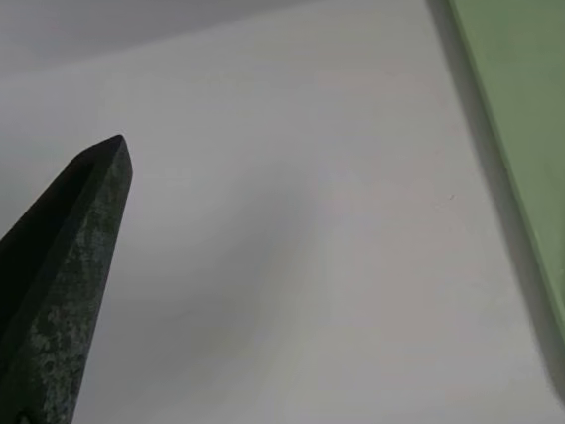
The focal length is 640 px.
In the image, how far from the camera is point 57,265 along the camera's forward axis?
90mm

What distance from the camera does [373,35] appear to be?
0.937 ft

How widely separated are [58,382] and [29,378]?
10 millimetres

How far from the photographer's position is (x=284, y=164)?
10.89 inches

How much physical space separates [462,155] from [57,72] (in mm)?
187

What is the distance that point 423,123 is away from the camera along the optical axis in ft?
0.899

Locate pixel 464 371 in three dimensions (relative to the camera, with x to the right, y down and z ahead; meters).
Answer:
(0.072, 0.062, 0.251)

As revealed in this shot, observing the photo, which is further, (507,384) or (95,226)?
(507,384)

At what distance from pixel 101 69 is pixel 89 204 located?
0.209 metres

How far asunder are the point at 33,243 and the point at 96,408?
0.188m

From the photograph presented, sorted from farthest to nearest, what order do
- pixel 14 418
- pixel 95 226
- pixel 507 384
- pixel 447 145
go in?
pixel 447 145, pixel 507 384, pixel 95 226, pixel 14 418

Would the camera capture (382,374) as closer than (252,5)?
Yes

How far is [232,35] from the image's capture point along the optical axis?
0.293 metres

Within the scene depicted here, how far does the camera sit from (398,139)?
274 millimetres

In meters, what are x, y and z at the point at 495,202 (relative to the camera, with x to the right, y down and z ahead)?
(0.090, -0.004, 0.264)

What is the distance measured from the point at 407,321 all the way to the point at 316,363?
40mm

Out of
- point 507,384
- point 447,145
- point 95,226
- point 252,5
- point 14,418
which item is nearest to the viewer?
point 14,418

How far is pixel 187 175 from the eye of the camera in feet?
0.919

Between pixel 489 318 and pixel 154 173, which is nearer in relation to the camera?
pixel 489 318

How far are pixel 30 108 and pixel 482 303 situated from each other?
0.216 meters

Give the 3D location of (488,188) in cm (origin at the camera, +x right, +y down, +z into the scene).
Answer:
(8.7, -1.0, 26.5)

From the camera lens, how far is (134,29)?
29.8 cm

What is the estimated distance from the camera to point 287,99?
11.13 inches
